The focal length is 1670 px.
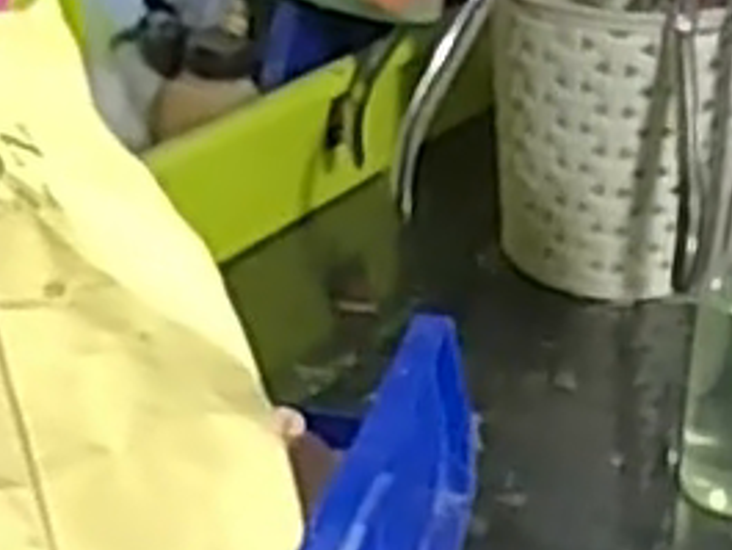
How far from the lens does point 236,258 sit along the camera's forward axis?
0.602 meters

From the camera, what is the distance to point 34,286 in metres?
0.253

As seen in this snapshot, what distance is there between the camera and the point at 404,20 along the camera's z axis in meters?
0.561

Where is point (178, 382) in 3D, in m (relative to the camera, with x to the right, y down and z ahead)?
(-0.028, 0.017, 0.269)

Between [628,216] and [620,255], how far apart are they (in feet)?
0.050

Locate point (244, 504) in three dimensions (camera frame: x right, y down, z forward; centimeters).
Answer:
(-2.0, 3.8, 28.8)

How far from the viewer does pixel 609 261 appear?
1.857 feet

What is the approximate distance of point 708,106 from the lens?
543 millimetres

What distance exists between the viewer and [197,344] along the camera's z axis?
0.869 ft

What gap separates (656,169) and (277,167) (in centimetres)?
13.6

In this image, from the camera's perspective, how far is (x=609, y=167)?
0.547m

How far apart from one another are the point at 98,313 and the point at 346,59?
355 mm

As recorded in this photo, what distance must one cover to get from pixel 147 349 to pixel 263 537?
0.155 ft

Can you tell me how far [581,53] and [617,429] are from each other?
0.464 feet

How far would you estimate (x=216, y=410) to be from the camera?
0.274 meters

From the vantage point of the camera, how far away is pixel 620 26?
1.719ft

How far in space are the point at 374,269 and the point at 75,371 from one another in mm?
405

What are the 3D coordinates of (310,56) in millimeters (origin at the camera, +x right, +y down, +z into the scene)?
(-18, -77, 600)
